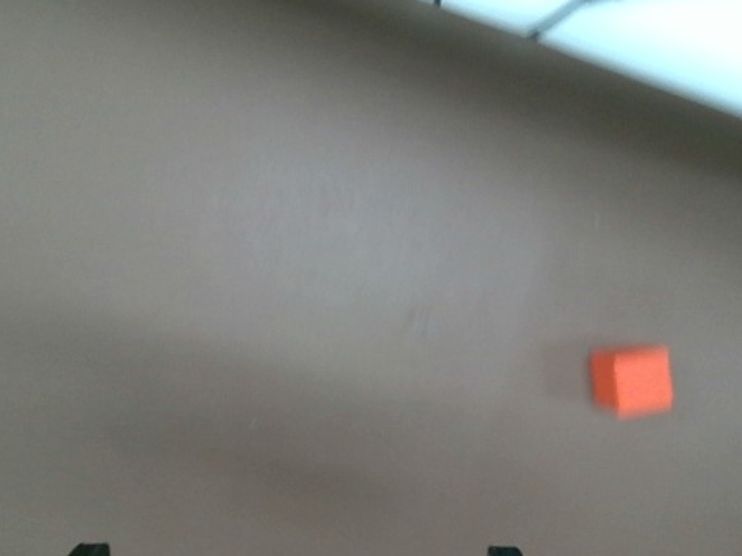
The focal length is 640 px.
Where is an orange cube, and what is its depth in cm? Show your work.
Position in the image: (629, 377)
Edge pixels: (629, 347), (634, 415)
Span in the image = √((634 − 629)² + (415 − 347)²) = 68 px
Physical span ≈ 5.9 cm
Distance = focal length × physical span ÷ span in the image = 640 × 5.9 ÷ 68 = 55.5 cm
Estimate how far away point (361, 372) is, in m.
0.583
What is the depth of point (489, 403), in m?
0.592
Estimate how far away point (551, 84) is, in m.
0.574
